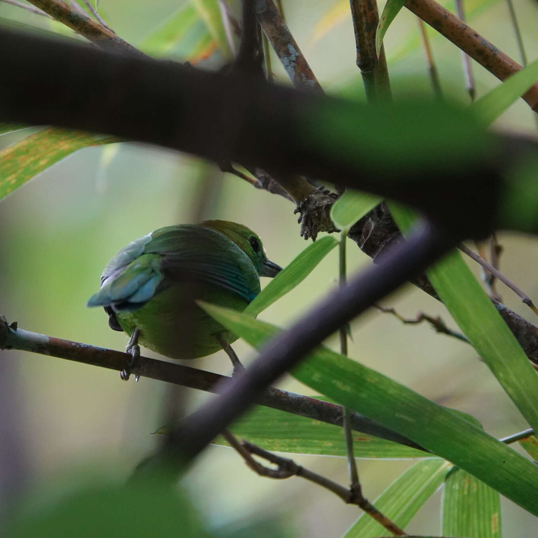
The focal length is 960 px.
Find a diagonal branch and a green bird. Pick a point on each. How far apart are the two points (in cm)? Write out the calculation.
Diagonal branch: pixel (120, 360), depth ≈ 36.4 cm
Green bird: pixel (177, 285), depth ≈ 43.5 cm
Offset across the image ≈ 3.4 cm
Depth offset = 43.5 − 36.4 = 7.1 cm
Straight-line distance = √(offset across the image² + depth offset²) = √(3.4² + 7.1²) = 7.9 cm
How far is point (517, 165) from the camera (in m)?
0.197
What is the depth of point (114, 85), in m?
0.198
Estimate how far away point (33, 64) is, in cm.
20.0
